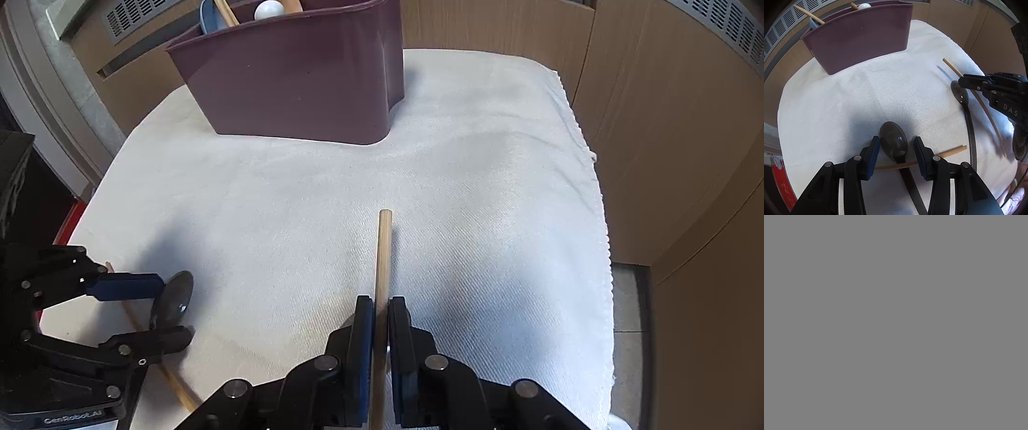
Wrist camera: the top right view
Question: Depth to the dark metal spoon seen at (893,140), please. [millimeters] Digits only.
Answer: 105

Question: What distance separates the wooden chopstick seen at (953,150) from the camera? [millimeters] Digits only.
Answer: 116

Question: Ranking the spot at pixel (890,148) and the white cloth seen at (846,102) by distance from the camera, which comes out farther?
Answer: white cloth seen at (846,102)

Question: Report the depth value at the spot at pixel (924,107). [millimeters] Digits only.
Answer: 139

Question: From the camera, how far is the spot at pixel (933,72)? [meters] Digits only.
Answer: 0.160

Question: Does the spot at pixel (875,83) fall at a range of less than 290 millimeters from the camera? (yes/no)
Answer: yes

